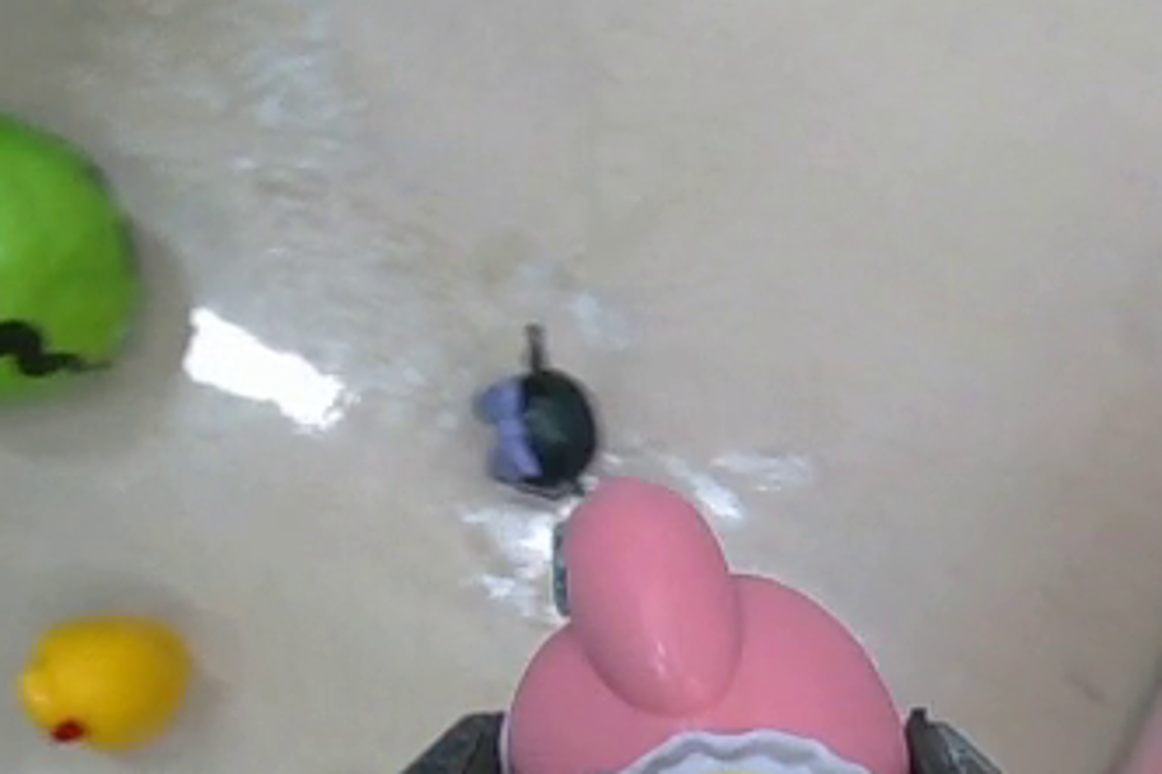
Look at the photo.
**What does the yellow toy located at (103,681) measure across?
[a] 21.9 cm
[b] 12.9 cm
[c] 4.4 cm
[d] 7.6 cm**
c

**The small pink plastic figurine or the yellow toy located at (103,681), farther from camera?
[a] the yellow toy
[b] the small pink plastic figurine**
a

